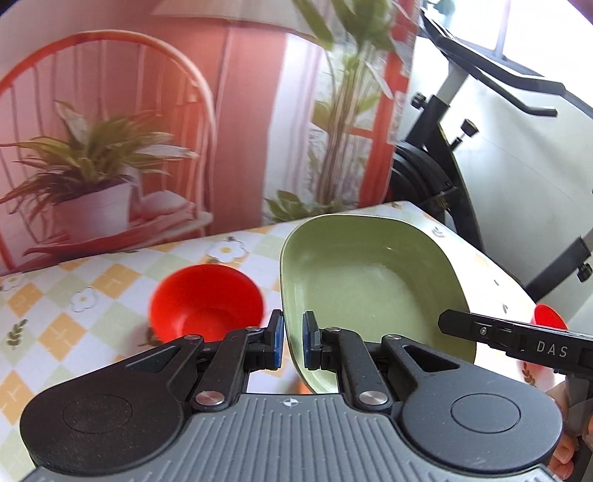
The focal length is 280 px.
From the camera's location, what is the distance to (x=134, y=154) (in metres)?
0.364

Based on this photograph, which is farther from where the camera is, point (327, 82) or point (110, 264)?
point (327, 82)

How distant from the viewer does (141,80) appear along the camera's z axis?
0.948 feet

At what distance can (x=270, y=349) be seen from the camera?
0.102 m

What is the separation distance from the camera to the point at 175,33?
266 millimetres

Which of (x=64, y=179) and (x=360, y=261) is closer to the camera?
(x=360, y=261)

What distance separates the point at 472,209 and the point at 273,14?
28.11 inches

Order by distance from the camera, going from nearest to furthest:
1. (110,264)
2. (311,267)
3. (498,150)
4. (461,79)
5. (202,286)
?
(311,267) < (202,286) < (110,264) < (461,79) < (498,150)

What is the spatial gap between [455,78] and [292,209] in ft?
1.991

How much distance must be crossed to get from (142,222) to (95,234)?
91 mm

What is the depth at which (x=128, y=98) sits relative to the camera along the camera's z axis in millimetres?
295

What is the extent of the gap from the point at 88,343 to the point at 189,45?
0.409 m

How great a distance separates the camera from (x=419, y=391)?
5.8cm

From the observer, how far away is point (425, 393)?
0.187 feet

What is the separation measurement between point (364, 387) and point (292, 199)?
580 millimetres

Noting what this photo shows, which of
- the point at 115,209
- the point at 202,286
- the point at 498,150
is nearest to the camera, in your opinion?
the point at 202,286

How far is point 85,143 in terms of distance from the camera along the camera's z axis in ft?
0.968

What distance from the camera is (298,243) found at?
0.200m

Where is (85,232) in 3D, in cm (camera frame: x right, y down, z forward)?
(-35.3, -3.1, 37.9)

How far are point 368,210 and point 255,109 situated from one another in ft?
0.998

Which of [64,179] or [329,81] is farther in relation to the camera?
[329,81]

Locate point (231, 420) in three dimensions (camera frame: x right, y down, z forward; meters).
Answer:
(-0.013, 0.037, 0.052)

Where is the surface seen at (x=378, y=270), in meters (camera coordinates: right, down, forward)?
(0.070, 0.016, 0.213)
